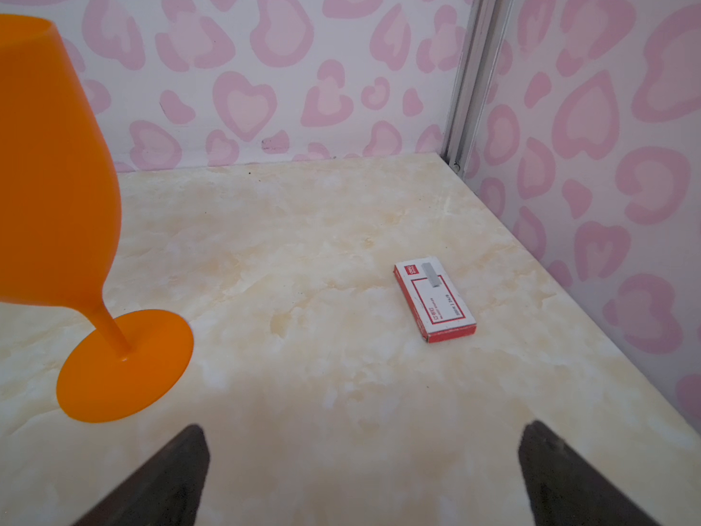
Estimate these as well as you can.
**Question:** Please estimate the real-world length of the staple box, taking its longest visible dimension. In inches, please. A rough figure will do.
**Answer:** 3

